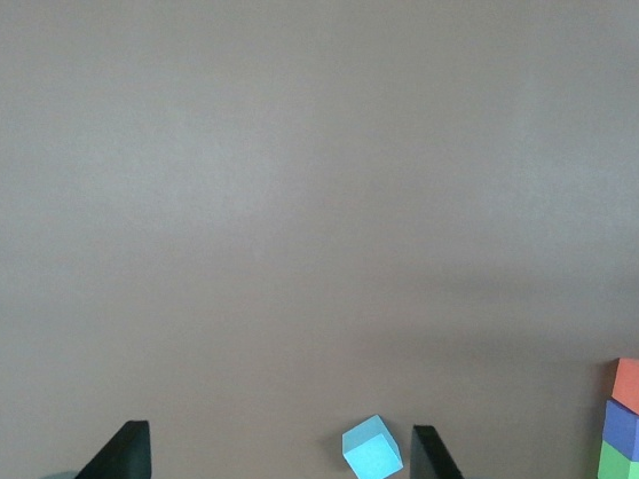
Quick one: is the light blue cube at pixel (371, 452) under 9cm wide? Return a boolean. true
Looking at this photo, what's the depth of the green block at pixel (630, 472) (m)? 0.587m
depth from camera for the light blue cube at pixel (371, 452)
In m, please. 0.598m
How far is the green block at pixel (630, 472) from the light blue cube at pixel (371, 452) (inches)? 13.6in
